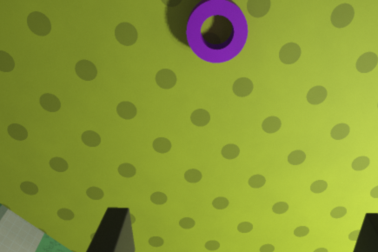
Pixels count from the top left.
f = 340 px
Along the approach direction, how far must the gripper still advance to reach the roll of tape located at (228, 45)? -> 10.3 in in the pointing direction.
